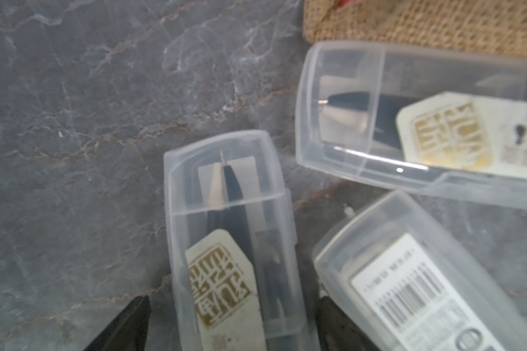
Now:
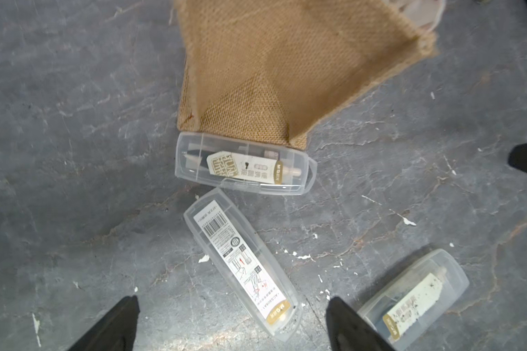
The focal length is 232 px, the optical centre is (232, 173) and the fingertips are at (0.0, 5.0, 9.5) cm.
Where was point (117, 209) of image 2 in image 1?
[172, 234]
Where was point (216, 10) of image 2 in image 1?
out of view
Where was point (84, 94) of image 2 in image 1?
out of view
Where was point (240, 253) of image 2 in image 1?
out of view
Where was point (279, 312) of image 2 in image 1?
out of view
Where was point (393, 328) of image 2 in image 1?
out of view
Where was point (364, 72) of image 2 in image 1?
out of view
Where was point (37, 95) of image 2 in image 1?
out of view
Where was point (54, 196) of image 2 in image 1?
[47, 205]
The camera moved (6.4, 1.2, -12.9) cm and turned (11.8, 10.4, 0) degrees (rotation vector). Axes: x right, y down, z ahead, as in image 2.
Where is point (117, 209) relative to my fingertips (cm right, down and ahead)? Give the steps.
Same point in image 1: (172, 234)
Lens distortion: small
Without the rotation = (172, 234) rotated by (-11.8, -10.4, 0) degrees = (117, 296)
Shift in y = 296 - 209 = 87 px
Pixels from centre = 296 - 173 = 123 px
Depth = (focal length * move down - pixels from centre * move ahead) / shift = (232 * 1.2 - 123 * (-12.9)) / 87 = (278.4 - (-1586.7)) / 87 = 1865.1 / 87 = 21.4 cm
Right of the camera ~ -10.7 cm
Down from the camera ~ 3.1 cm
From the fingertips = (right, down, depth) - fingertips = (-10.7, 3.1, 21.4) - (0.0, 5.0, 9.5) = (-10.7, -1.9, 11.9) cm
Between the fingers? no
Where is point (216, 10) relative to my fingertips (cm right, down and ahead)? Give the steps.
Same point in image 1: out of view, so can't triangulate
Depth by eye ~ 10.7 cm
Right of the camera ~ -0.8 cm
Down from the camera ~ -7.0 cm
From the fingertips = (right, down, depth) - fingertips = (-0.8, -7.0, 10.7) - (0.0, 5.0, 9.5) = (-0.8, -12.0, 1.2) cm
Between the fingers? no
